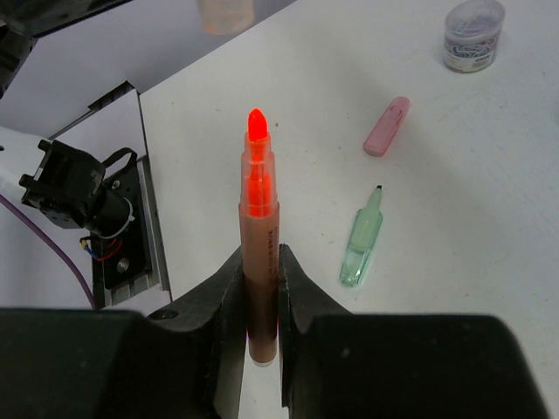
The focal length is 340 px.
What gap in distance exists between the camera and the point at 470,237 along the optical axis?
0.327 metres

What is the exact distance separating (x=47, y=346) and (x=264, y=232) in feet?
0.214

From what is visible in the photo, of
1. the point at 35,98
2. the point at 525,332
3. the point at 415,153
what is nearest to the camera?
the point at 525,332

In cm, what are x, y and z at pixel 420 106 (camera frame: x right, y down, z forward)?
(17.0, -13.0, 41.2)

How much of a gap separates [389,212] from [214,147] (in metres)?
0.277

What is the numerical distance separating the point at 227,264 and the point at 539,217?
324mm

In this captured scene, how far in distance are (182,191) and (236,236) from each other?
0.414 ft

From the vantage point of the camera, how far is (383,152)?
15.67 inches

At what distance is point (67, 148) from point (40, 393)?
1.429ft

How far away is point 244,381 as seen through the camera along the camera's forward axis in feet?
1.125

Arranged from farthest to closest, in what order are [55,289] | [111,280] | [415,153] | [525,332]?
1. [55,289]
2. [111,280]
3. [415,153]
4. [525,332]

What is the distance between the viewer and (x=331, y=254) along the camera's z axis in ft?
1.214

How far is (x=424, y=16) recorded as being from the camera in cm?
47.5

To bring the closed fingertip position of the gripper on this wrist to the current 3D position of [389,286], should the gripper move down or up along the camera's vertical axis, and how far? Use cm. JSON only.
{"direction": "down", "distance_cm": 5.4}

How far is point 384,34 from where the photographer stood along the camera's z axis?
48.8cm

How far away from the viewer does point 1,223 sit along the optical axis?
2.068 feet

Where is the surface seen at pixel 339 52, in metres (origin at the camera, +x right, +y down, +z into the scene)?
(0.088, -0.240, 0.504)

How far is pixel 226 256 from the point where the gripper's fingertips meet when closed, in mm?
276

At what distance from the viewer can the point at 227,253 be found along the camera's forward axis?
418 millimetres

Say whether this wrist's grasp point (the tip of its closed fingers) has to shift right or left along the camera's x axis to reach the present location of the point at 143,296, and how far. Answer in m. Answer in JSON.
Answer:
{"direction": "left", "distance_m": 0.168}

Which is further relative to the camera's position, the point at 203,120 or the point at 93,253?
the point at 203,120

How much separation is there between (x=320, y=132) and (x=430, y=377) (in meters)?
0.439

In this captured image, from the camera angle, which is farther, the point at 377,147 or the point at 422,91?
the point at 422,91

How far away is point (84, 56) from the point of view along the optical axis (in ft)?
1.996

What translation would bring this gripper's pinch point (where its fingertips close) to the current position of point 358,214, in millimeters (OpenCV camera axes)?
(91, -17, 219)

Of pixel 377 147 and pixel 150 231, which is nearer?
pixel 377 147

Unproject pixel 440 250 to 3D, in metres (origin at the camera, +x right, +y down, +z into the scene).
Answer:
(0.157, 0.035, 0.332)
